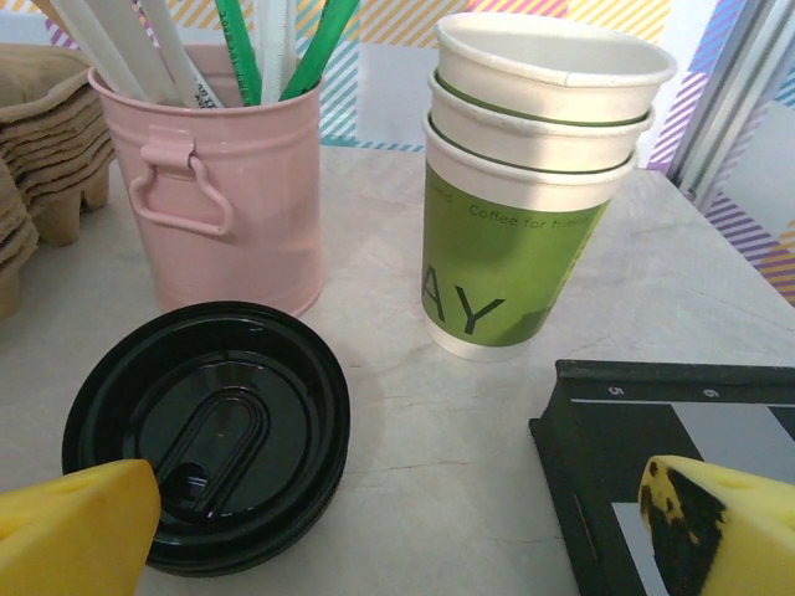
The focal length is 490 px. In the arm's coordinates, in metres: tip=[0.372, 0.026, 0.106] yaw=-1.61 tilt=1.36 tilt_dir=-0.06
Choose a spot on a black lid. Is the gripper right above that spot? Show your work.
Black lid: pixel (208, 435)
Going straight down, the gripper lands: below the image
Offset right in the image ≈ -0.062 m
Offset up in the image ≈ 0.055 m
Image right, in the arm's axes = (cos(yaw), sin(yaw)) = (cos(-1.61), sin(-1.61)) = (-0.039, -0.999)
Image up, in the arm's axes = (-sin(yaw), cos(yaw)) = (0.999, -0.039)
Move = offset right × image right + offset up × image up = -0.062 × (-0.039, -0.999) + 0.055 × (0.999, -0.039) = (0.057, 0.060) m
Goal = tip + move = (0.372, 0.026) + (0.057, 0.060) = (0.429, 0.086) m
Length of the move = √(0.057² + 0.060²) = 0.083 m
Lined up (within 0.02 m)? 0.083 ≥ 0.02, so no
